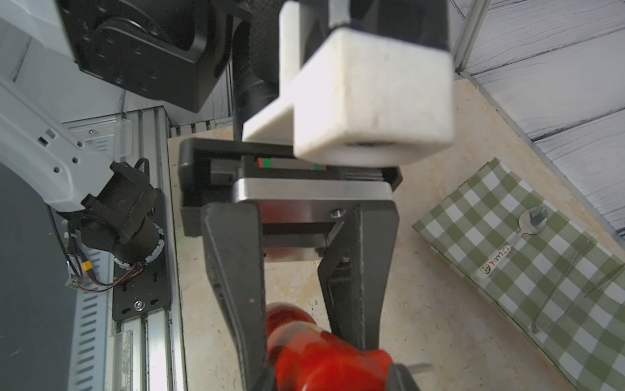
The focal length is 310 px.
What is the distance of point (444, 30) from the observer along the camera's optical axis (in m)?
0.067

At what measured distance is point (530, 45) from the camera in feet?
1.948

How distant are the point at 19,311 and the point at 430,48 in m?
0.591

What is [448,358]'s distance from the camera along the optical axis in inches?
15.45

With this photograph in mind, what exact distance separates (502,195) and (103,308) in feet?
2.061

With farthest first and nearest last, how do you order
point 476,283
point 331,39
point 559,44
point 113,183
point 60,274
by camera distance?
point 559,44
point 60,274
point 476,283
point 113,183
point 331,39

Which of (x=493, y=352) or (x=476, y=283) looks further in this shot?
(x=476, y=283)

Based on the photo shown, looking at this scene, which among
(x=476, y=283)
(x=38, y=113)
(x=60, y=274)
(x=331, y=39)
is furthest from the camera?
(x=60, y=274)

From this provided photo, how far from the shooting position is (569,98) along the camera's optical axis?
1.785 feet

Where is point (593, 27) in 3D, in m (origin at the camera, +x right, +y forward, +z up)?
(0.476, 0.489, 0.266)

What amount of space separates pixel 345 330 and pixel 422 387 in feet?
1.001

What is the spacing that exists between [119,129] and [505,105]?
0.809 m

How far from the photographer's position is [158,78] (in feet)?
0.616

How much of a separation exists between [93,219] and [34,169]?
0.071 meters

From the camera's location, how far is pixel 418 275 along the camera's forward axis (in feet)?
1.493

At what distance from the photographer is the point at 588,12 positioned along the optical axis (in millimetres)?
493

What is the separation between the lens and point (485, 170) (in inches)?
20.65

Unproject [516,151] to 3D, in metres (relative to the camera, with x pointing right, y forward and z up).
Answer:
(0.406, 0.585, 0.081)

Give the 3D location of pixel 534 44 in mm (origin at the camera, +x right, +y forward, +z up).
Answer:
(445, 586, 280)

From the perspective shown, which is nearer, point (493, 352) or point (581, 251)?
point (493, 352)

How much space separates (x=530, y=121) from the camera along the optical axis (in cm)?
62.3

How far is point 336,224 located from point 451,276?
0.367m

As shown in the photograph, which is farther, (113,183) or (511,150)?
(511,150)
